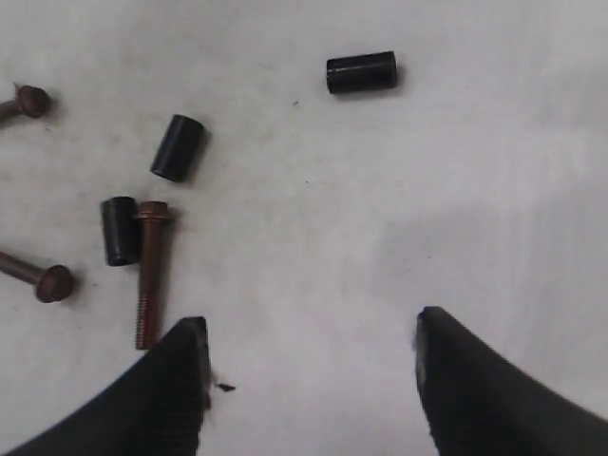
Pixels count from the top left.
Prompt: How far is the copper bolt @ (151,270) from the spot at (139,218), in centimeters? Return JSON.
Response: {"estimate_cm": 2.7}

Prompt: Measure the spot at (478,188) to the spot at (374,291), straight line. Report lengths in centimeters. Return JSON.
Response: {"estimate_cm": 6.6}

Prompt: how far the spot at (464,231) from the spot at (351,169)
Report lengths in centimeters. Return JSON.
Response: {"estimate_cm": 6.0}

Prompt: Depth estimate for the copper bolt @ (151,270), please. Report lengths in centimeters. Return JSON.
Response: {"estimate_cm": 23.4}

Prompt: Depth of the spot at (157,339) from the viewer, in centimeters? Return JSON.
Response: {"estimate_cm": 23.4}

